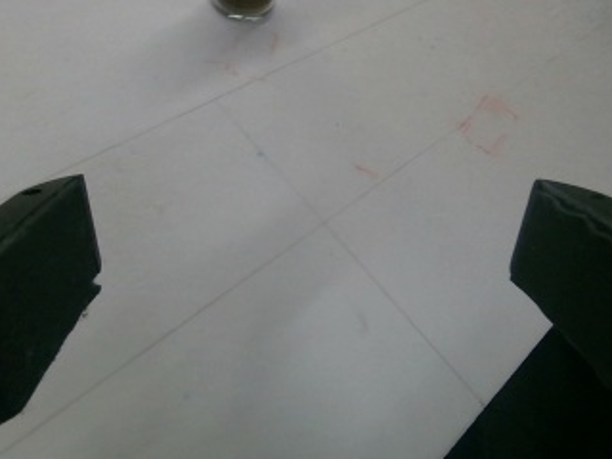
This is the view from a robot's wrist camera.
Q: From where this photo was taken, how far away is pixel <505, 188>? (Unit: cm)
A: 24.5 centimetres
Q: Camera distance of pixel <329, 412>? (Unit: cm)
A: 16.8 centimetres
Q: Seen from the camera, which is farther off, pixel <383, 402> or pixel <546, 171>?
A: pixel <546, 171>
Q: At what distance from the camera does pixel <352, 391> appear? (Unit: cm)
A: 17.4 centimetres
